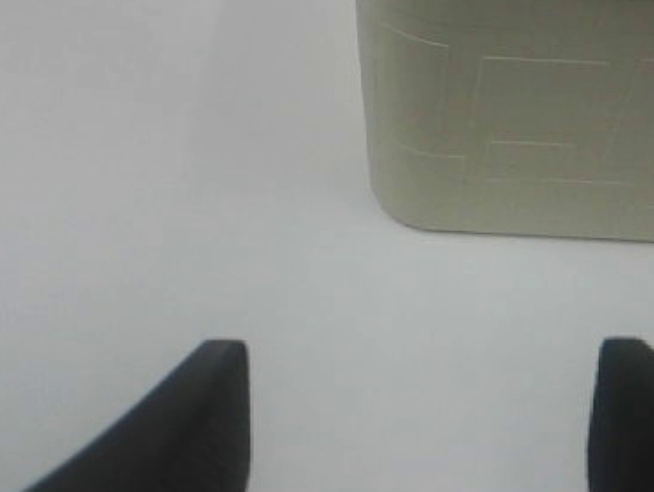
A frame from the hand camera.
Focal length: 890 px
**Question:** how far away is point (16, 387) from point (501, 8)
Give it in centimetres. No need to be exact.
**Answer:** 26

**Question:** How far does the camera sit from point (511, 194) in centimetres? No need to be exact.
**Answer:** 39

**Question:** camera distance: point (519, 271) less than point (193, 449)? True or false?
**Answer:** false

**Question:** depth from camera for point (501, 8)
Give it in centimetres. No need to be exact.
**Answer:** 29

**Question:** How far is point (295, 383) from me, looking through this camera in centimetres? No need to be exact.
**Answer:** 39

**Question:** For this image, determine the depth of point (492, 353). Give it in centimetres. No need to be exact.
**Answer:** 40

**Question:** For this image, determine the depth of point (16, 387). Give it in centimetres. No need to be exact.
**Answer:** 40

